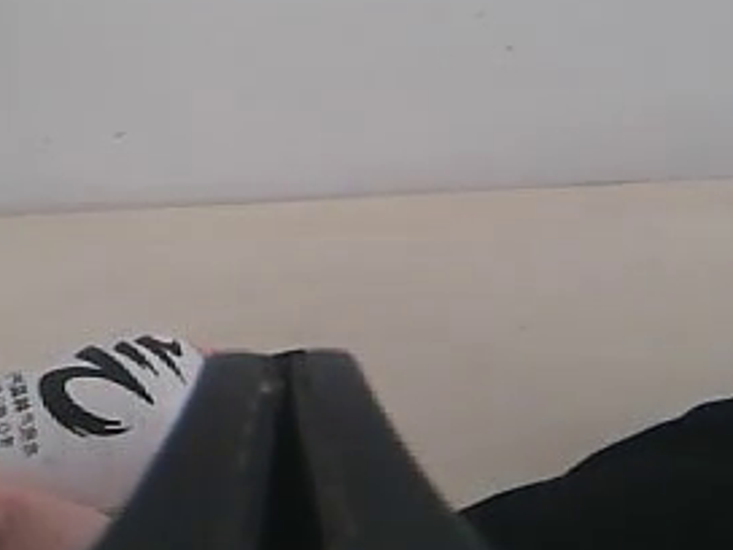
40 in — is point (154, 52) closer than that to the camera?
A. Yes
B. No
A
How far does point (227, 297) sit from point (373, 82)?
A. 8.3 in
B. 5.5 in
B
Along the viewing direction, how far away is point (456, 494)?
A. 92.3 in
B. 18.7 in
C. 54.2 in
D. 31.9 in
B
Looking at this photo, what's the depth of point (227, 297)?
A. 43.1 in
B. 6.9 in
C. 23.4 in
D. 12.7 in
C
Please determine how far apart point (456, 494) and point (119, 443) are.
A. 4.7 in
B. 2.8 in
A
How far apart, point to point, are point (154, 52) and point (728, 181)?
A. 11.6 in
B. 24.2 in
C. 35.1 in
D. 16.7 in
A
